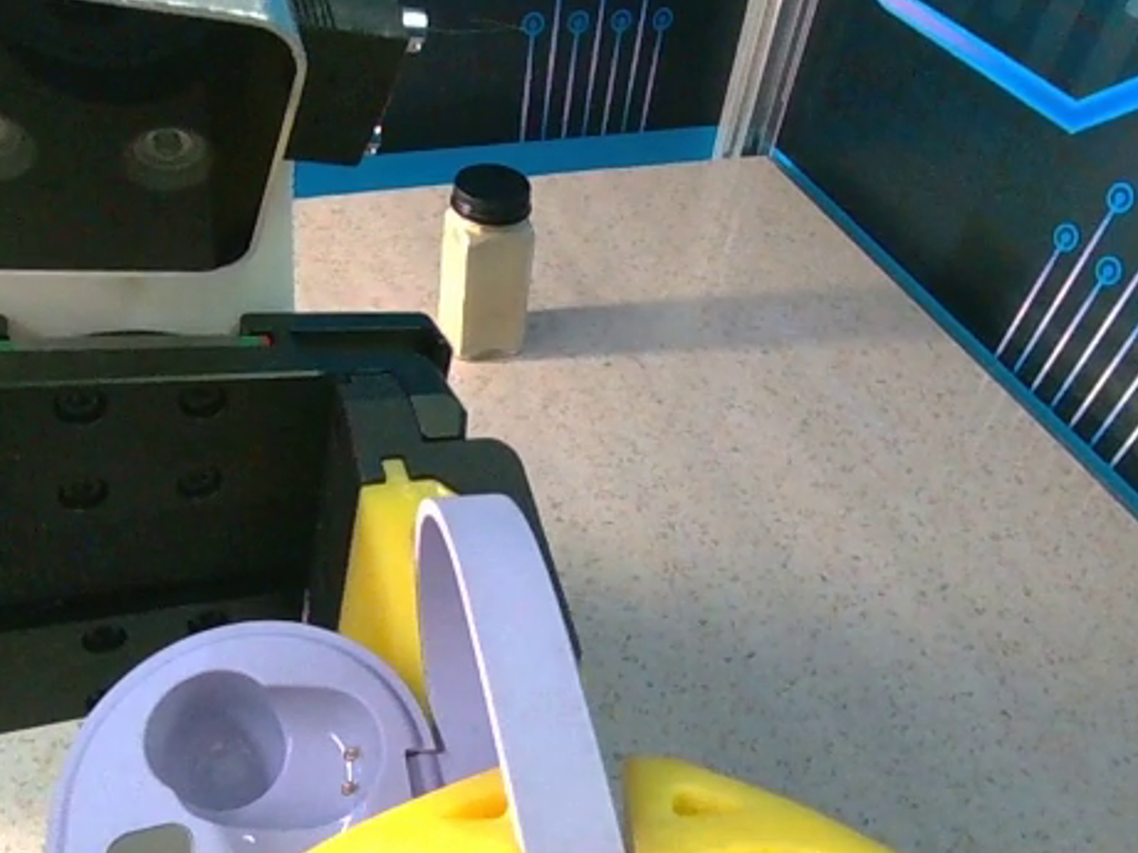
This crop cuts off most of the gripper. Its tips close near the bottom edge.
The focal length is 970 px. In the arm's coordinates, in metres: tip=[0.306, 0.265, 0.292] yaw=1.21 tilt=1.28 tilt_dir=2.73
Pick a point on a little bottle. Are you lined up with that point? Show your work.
Little bottle: at (488, 233)
Going straight down, the gripper lands at: (596, 811)
Offset right in the picture ~ -0.026 m
Offset up in the picture ~ 0.410 m
Picture right, in the arm's axes = (cos(yaw), sin(yaw)) = (cos(1.21), sin(1.21)) = (0.353, 0.936)
Picture up, in the arm's axes = (-sin(yaw), cos(yaw)) = (-0.936, 0.353)
Move = offset right * picture right + offset up * picture up = -0.026 * (0.353, 0.936) + 0.410 * (-0.936, 0.353) = (-0.393, 0.120) m
New position = tip + move = (0.306, 0.265) + (-0.393, 0.120) = (-0.087, 0.385) m
Length of the move = sqrt((-0.393)**2 + 0.120**2) = 0.411 m
Lined up (within 0.02 m)? 0.411 >= 0.02, so no
